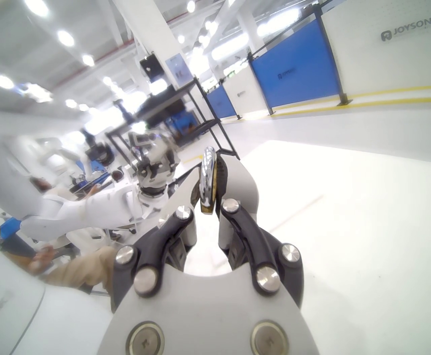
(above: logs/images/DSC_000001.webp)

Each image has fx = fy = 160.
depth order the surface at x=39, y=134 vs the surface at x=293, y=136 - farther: The surface at x=39, y=134.
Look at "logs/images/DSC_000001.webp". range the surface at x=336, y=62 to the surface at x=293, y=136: 3.2 ft.
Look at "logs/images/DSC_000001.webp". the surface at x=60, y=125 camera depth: 15.3 ft.
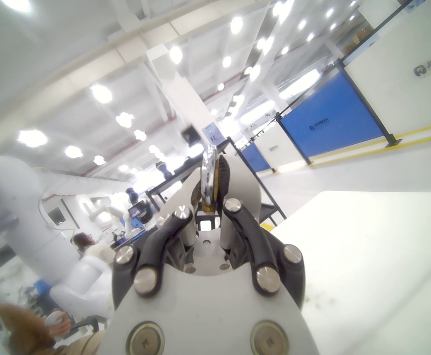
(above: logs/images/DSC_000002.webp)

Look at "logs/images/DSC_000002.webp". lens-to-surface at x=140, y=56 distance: 9.0 ft.
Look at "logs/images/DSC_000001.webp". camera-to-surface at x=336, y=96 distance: 6.8 ft.
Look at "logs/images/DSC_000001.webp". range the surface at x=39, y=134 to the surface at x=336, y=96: 22.7 ft.
